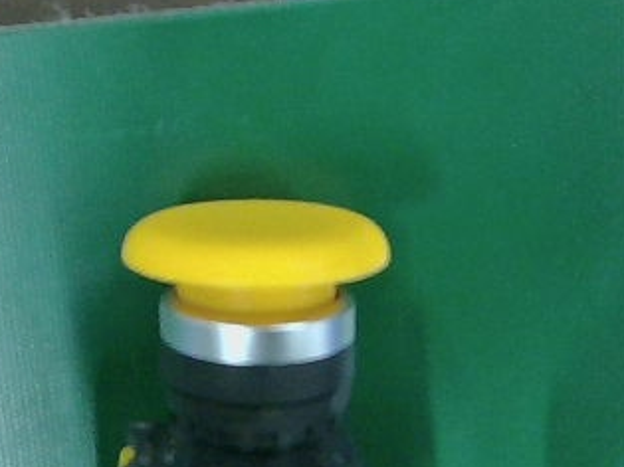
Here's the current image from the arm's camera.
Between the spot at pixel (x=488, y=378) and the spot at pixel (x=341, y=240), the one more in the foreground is the spot at pixel (x=341, y=240).
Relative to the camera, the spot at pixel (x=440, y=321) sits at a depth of 163 millimeters.
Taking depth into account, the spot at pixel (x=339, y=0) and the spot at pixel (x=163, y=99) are 34 millimeters apart.
